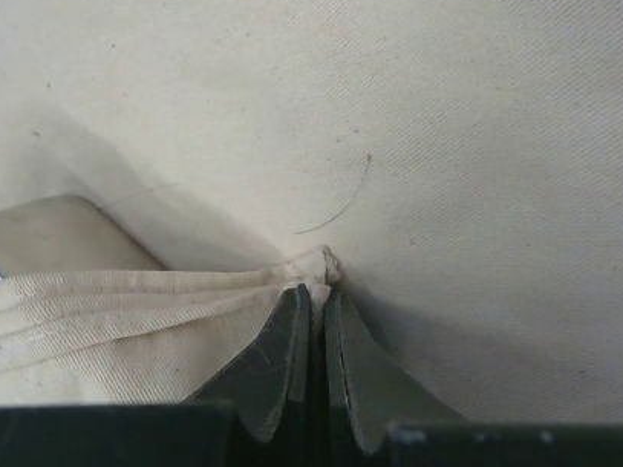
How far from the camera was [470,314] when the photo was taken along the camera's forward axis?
0.127 m

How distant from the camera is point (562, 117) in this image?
0.104 meters

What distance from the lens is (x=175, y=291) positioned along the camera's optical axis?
0.150 meters

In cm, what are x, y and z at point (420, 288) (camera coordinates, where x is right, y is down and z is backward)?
(2.4, 1.2, -13.2)

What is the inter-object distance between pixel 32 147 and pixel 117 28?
64mm

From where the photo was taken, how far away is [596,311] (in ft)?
0.365

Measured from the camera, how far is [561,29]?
3.91 inches

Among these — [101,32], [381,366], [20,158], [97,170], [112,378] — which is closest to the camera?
[381,366]

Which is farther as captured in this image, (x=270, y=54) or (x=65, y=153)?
(x=65, y=153)

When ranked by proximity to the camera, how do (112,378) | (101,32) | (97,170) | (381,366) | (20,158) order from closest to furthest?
(381,366), (112,378), (101,32), (97,170), (20,158)

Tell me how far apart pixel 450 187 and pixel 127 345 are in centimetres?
8.2

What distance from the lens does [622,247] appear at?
0.105 metres

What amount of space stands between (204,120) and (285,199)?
3.0cm

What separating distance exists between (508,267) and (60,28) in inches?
5.56

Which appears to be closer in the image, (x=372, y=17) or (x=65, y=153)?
(x=372, y=17)

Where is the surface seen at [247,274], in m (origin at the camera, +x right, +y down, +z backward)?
(-0.016, 0.011, -0.154)

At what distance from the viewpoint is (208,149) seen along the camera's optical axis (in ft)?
0.509

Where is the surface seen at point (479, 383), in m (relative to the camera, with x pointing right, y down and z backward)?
(0.037, 0.033, -0.131)

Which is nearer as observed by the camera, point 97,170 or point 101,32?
point 101,32

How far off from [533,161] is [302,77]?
53 mm

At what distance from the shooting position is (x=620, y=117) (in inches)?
3.87

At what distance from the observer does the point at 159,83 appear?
0.158 meters

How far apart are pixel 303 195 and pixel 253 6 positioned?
4.4 centimetres
